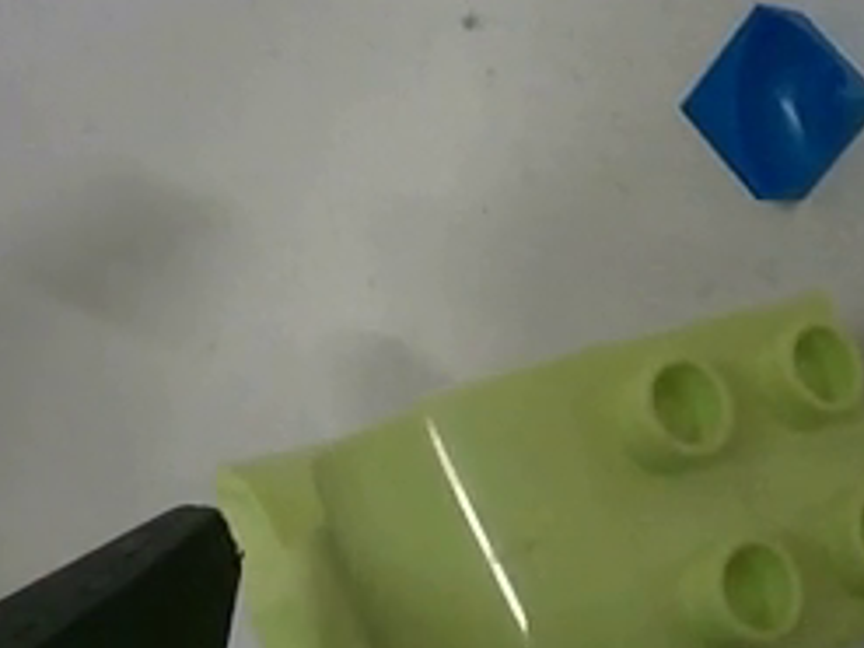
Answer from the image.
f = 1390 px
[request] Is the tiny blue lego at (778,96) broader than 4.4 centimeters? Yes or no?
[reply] no
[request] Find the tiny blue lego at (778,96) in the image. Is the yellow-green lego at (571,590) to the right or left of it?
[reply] left
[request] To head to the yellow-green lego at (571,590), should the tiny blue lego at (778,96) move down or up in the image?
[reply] down
